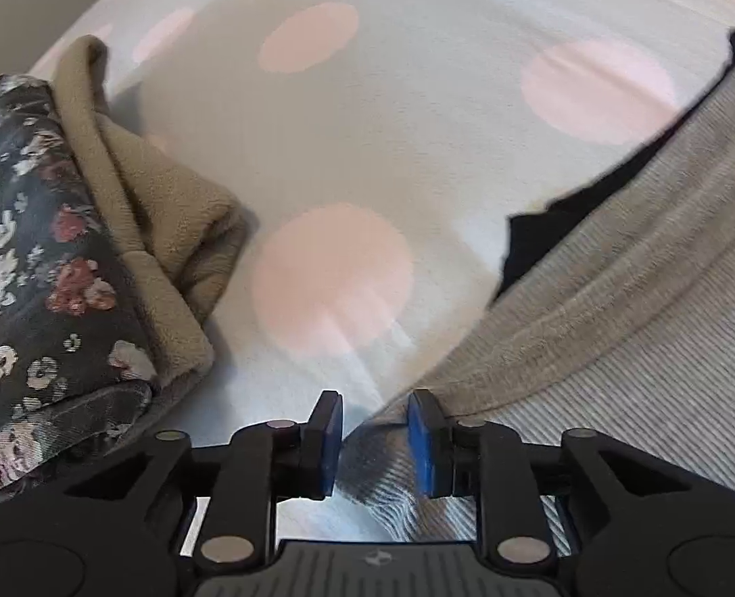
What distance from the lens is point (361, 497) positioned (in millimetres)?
157

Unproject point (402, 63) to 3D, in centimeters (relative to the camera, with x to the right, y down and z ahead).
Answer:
(1.8, -12.4, 24.5)

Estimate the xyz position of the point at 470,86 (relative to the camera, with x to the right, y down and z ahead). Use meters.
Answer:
(0.049, -0.100, 0.221)

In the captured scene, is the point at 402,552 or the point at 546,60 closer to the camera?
the point at 402,552

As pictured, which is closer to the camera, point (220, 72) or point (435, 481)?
point (435, 481)

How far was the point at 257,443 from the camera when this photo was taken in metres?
0.095

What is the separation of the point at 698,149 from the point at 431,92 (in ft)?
0.425

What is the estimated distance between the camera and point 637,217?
0.480 ft

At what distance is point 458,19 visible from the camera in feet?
0.803

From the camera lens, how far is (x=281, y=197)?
0.236m

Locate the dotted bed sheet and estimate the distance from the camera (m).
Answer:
(374, 135), 0.230 m

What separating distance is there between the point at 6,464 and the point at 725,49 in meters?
0.351

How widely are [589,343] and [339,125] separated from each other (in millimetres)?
163

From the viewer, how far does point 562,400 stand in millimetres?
140

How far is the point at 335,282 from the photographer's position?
0.673ft

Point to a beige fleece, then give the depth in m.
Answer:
[157,209], 0.220 m

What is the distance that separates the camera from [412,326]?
0.185 m

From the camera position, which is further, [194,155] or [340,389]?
[194,155]

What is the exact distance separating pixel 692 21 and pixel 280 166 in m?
0.229

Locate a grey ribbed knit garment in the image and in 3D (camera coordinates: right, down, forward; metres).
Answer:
(712, 304), at (0.110, 0.003, 0.134)
